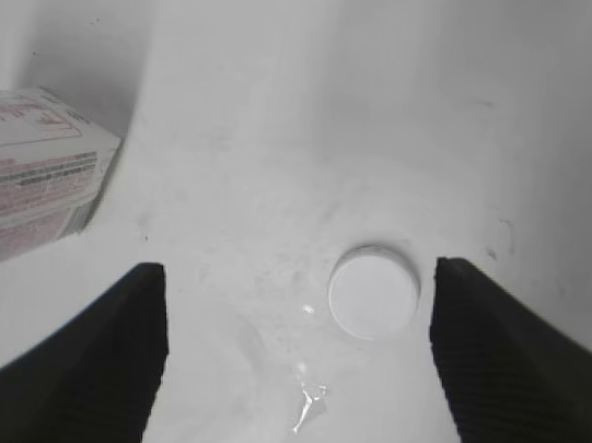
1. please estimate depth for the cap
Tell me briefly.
Looks like 23.5 centimetres.
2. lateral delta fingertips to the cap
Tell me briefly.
Best guess: 3.4 centimetres right.
